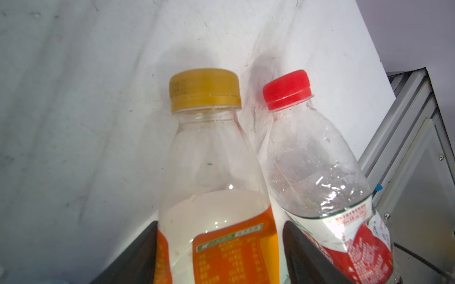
Operator: Of the gripper's left or right sides in the wrist camera view, which one lacks the red-and-white label at (349, 236)?
Robot: left
Operator: If a sideways scanning beam hits the ribbed amber cap at (206, 88) after the red-and-white label at (349, 236), is it travelling toward the right or left?
Robot: left
